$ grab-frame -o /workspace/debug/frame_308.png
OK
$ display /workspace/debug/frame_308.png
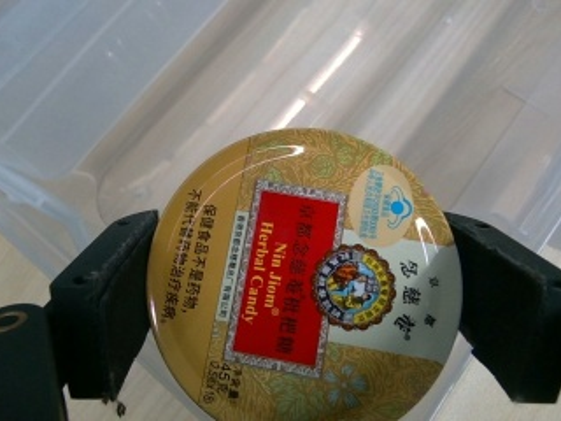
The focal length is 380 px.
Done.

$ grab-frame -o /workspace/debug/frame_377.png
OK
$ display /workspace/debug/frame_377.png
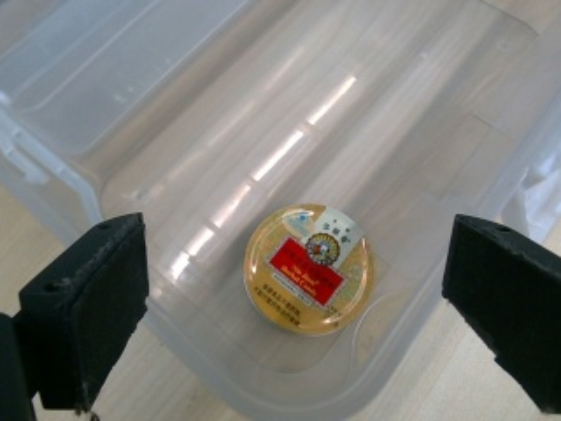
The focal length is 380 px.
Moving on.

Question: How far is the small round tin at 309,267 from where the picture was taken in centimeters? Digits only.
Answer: 20.2

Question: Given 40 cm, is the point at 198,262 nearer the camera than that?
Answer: yep

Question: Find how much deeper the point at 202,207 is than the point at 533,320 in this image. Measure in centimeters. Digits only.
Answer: 16.6

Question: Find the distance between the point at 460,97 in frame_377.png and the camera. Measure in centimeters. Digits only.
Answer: 26.8

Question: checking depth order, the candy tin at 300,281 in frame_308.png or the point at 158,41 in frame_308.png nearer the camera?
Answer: candy tin at 300,281 in frame_308.png

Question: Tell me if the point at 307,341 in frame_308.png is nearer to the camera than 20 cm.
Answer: yep

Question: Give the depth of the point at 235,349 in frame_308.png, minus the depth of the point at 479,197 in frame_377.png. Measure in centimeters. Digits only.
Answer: -16.6

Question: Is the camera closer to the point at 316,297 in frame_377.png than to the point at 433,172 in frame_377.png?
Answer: yep

